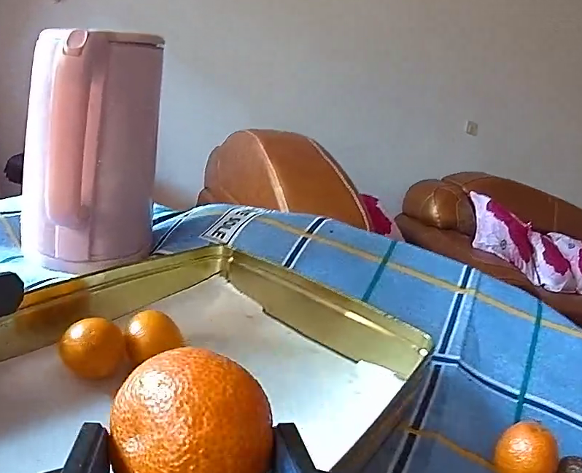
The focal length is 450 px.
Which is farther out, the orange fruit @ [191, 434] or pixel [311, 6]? pixel [311, 6]
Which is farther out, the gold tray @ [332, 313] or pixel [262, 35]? pixel [262, 35]
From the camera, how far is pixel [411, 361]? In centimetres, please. 29.4
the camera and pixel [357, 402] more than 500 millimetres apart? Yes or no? No
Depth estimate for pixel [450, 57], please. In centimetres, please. 258.7
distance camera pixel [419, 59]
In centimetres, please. 255.6
